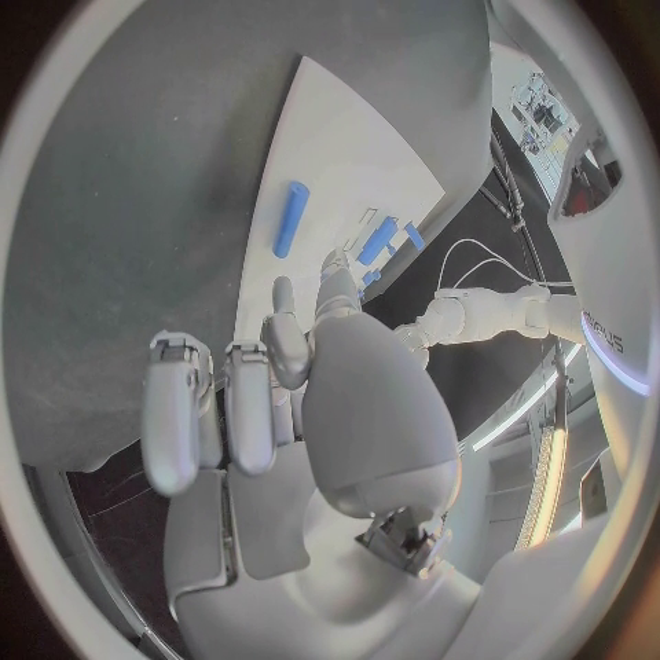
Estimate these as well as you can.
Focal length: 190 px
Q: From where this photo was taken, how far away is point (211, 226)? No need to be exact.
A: roughly 10 centimeters
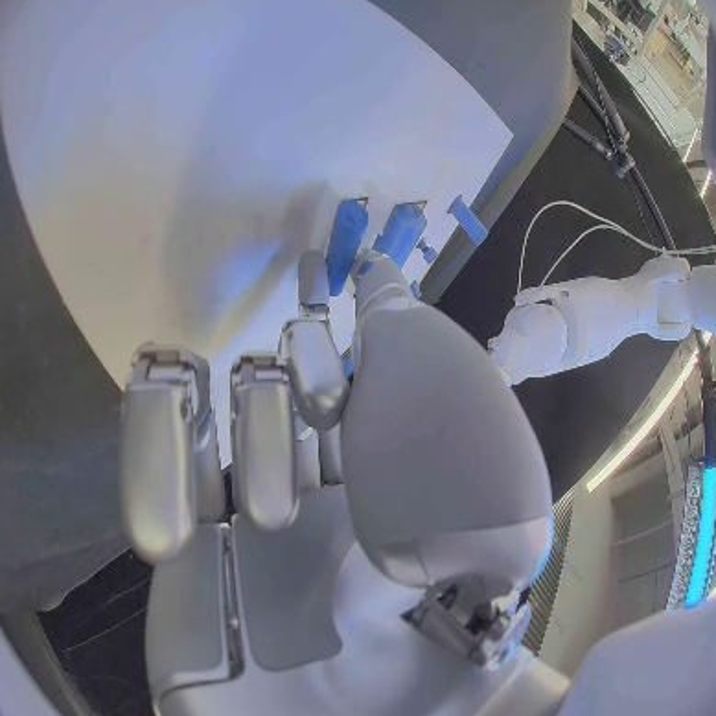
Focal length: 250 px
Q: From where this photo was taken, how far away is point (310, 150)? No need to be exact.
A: roughly 8 centimeters
